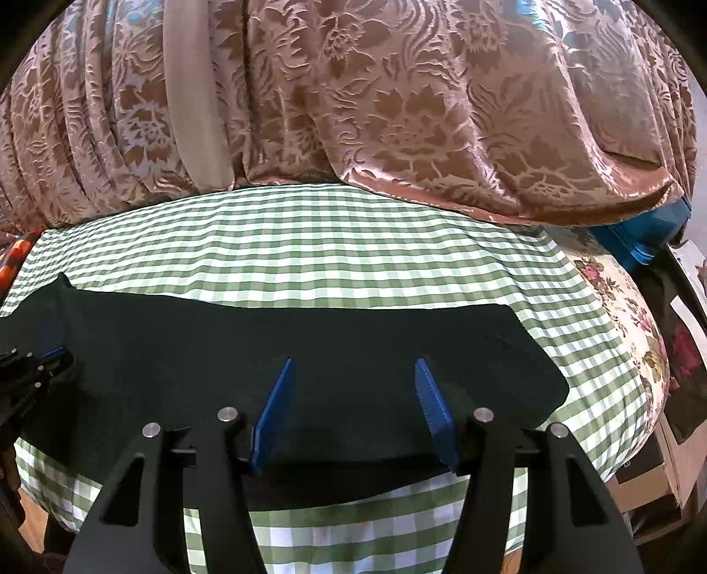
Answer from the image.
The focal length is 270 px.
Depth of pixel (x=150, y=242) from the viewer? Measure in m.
0.341
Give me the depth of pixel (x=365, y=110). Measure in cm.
36.7
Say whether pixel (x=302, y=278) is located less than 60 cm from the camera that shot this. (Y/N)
Y.
